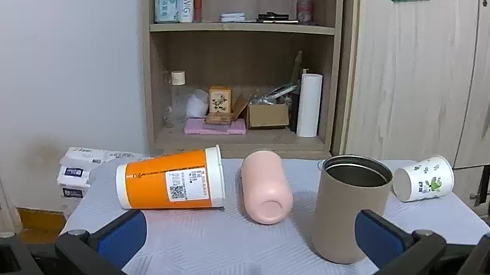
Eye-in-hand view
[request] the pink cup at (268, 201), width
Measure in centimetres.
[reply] 5.6 cm
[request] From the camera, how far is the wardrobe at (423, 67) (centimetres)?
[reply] 74.9 cm
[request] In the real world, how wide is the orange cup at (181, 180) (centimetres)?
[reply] 6.8 cm
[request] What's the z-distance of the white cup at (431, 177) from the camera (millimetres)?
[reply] 435 mm
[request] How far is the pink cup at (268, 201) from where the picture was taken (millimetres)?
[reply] 385 mm
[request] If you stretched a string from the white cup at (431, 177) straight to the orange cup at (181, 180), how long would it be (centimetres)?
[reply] 36.1 cm
